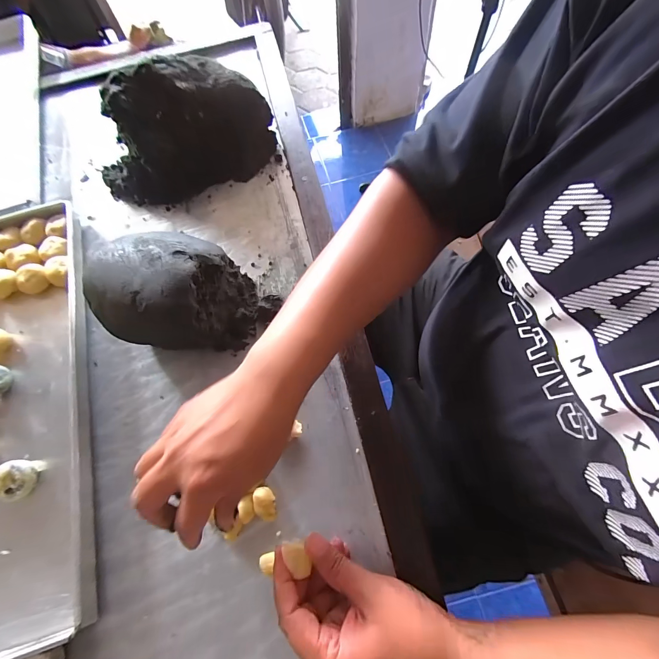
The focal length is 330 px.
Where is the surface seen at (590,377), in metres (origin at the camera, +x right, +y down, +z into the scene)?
(0.163, 0.030, 0.207)

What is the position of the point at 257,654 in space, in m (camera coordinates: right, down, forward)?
(-0.062, 0.279, 0.284)

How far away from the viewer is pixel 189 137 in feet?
1.53

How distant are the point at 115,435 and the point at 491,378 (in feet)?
1.29

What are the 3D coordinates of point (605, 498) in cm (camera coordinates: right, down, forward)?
(18.8, 11.5, 22.5)

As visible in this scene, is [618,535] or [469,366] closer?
[618,535]

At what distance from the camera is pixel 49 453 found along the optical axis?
0.36 metres

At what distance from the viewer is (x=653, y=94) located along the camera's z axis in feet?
0.49

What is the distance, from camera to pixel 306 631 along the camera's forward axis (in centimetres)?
23.4

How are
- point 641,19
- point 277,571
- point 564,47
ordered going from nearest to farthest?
point 641,19
point 564,47
point 277,571

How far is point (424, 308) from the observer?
51.7 cm

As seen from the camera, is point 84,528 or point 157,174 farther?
point 157,174

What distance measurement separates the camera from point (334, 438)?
0.35 m

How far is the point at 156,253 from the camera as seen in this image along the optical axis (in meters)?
0.32

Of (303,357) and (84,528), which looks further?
(84,528)

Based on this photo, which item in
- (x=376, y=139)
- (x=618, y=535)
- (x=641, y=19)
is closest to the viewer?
(x=641, y=19)

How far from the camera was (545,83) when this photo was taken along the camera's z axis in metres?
0.20

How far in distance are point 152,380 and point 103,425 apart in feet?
0.22

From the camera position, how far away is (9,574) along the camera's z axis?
0.31 meters

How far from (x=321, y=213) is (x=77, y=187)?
0.39 meters

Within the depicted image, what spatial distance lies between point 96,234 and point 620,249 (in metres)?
0.58

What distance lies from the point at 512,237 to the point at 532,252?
0.02m

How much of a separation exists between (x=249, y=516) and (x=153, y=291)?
0.23 m
